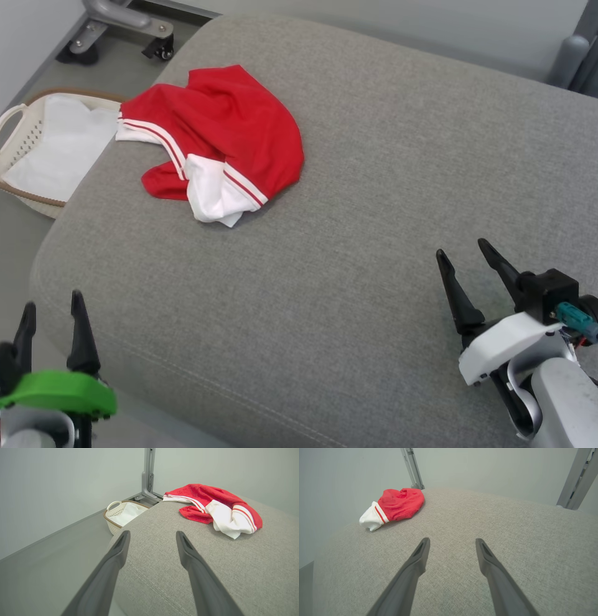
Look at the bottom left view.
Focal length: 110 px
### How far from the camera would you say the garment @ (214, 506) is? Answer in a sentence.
The camera is separated from the garment @ (214, 506) by 25.2 cm.

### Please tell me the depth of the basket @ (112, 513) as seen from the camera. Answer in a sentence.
Looking through the camera, the basket @ (112, 513) is about 63.7 cm away.

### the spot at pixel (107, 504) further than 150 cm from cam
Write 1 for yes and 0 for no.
0

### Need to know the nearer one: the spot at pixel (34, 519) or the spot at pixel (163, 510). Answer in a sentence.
Of the spot at pixel (34, 519) and the spot at pixel (163, 510), the lower depth value goes to the spot at pixel (163, 510).

